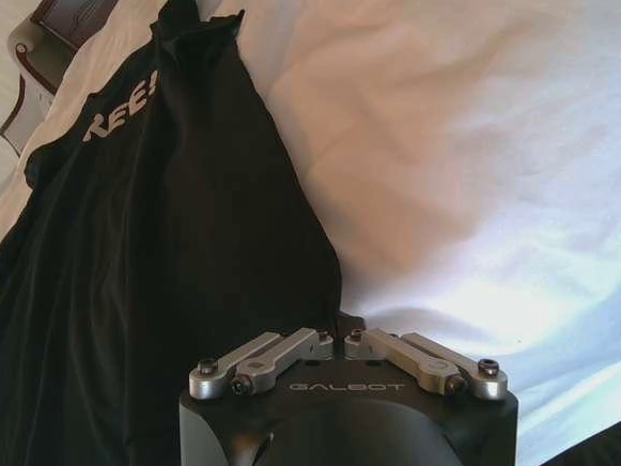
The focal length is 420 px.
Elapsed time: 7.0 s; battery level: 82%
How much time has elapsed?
The elapsed time is 7.0 s.
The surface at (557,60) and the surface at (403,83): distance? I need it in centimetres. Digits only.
7.9
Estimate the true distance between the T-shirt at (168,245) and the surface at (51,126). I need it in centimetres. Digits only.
92.4
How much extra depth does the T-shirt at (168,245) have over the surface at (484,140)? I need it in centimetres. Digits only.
10.5
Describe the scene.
A black garment with light lettering lies on a rumpled white cloth surface, with the gripper's metal jaws at its edge. Part of an upholstered piece of furniture with dark wood trim shows in the upper left corner.
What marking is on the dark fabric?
Light-coloured printed lettering.
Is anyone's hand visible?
No, none is visible.
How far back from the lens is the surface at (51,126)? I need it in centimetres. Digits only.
101.9
